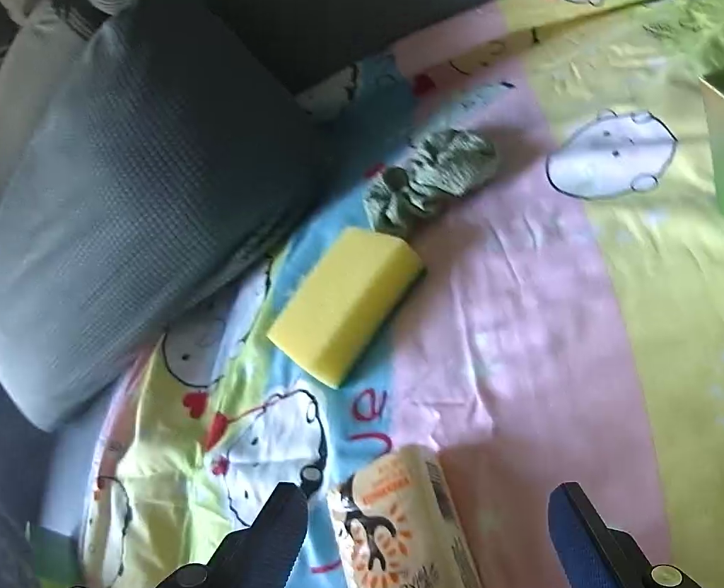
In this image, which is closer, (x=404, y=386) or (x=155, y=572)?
(x=404, y=386)

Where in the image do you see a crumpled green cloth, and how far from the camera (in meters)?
[432,179], 0.258 meters

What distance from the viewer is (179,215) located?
0.359 meters

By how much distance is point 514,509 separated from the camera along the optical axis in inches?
5.77

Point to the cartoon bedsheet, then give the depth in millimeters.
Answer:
(538, 345), 181 millimeters

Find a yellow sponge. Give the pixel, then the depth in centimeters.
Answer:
[347,303], 24.2 centimeters

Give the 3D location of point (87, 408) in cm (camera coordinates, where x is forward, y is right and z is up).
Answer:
(59.2, -45.4, -15.8)

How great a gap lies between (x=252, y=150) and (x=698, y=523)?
1.305 feet

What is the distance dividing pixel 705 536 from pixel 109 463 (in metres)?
0.511

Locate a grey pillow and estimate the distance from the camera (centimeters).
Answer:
(149, 197), 35.4 centimeters

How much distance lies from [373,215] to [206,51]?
25.9 centimetres

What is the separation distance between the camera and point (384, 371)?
236mm

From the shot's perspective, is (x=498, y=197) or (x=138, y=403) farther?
(x=138, y=403)

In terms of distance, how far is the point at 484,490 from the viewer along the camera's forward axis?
0.522ft

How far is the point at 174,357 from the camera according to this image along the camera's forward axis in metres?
0.429

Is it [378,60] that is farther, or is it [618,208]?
[378,60]

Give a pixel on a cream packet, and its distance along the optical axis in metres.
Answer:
(407, 550), 0.142 metres

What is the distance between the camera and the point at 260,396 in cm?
30.9

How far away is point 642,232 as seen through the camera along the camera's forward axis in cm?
17.4

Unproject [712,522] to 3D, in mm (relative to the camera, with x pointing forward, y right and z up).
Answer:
(94, 115, -71)

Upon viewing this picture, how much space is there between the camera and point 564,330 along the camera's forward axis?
0.577 feet

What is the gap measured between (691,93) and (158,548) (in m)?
0.525
